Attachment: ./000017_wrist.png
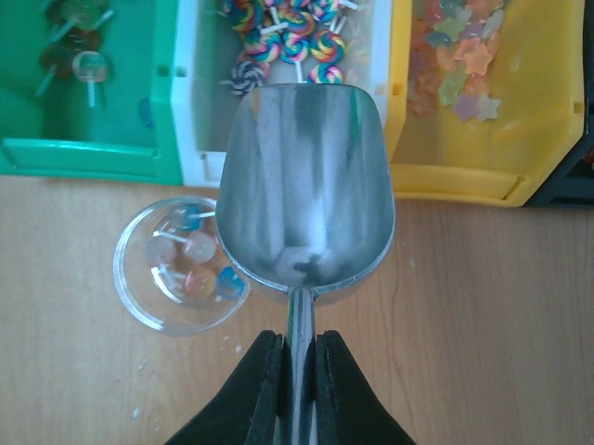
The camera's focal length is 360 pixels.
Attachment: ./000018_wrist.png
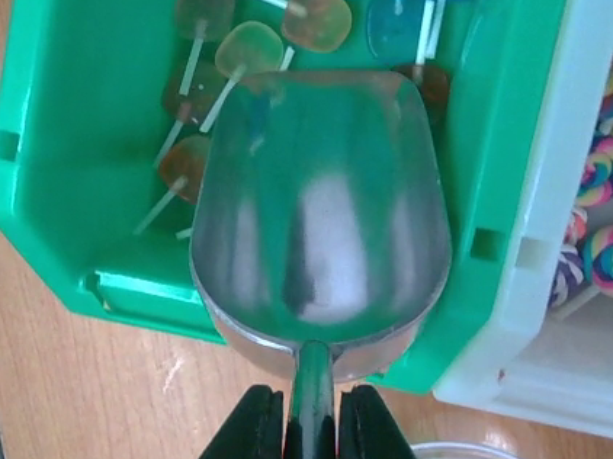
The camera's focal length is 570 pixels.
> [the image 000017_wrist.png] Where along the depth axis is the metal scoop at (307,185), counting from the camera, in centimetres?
The range from the camera to the metal scoop at (307,185) is 11.2 cm.
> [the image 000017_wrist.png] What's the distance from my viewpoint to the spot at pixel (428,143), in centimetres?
From the lens, the spot at pixel (428,143) is about 28.8 cm away.
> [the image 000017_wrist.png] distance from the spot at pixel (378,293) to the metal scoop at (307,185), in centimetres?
distance from the spot at pixel (378,293) to the metal scoop at (307,185) is roughly 19.5 cm
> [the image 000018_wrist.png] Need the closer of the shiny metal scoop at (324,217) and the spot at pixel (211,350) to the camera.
Comparing the shiny metal scoop at (324,217) and the spot at pixel (211,350), the smaller distance from the camera belongs to the shiny metal scoop at (324,217).
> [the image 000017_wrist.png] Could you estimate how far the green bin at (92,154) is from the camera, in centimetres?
Along the camera's viewing axis, the green bin at (92,154) is 21.9 cm out.
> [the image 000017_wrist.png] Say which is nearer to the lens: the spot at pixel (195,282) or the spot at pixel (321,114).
Comparing how far the spot at pixel (195,282) and the spot at pixel (321,114) are from the camera, the nearer is the spot at pixel (321,114).
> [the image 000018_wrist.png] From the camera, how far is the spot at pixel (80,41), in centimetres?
The camera is separated from the spot at pixel (80,41) by 14.4 cm.
